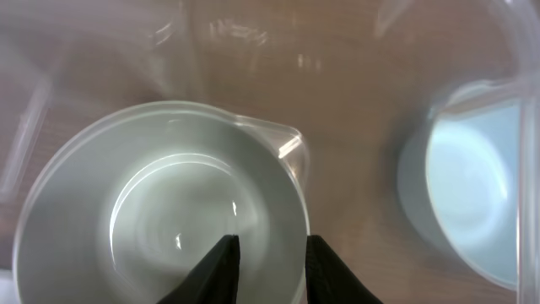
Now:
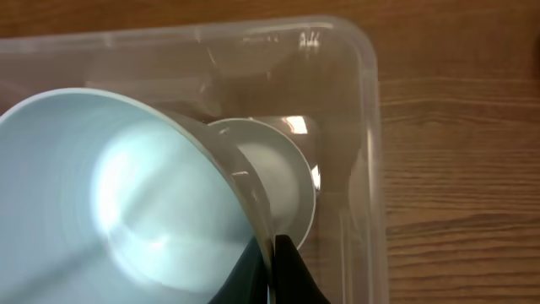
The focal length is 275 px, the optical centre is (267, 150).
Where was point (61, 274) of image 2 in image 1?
out of view
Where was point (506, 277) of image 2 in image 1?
out of view
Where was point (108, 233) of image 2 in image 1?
out of view
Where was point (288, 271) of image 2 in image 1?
on the gripper
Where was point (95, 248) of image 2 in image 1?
out of view
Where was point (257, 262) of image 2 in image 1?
on the gripper
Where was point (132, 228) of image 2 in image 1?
out of view
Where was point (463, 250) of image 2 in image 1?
out of view
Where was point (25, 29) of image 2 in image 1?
out of view
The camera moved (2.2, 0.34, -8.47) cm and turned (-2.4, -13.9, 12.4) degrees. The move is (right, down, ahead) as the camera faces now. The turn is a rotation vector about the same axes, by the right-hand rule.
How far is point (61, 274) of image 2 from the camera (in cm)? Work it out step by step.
Same point in image 1: out of view, so can't triangulate
Depth ≈ 12.3 cm
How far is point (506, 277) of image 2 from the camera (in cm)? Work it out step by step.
Same point in image 1: out of view, so can't triangulate
Depth ≈ 22.9 cm
